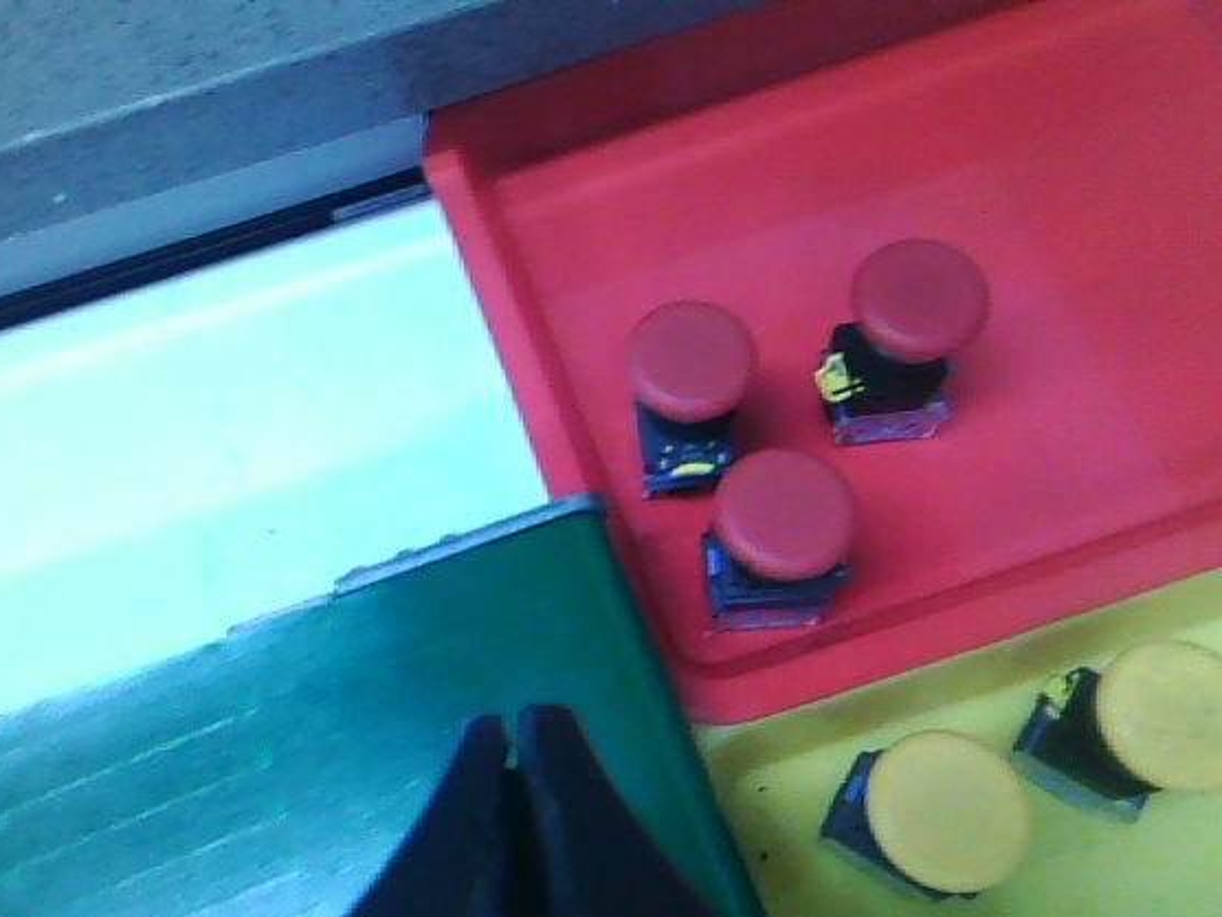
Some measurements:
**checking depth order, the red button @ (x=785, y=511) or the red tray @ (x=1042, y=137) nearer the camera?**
the red button

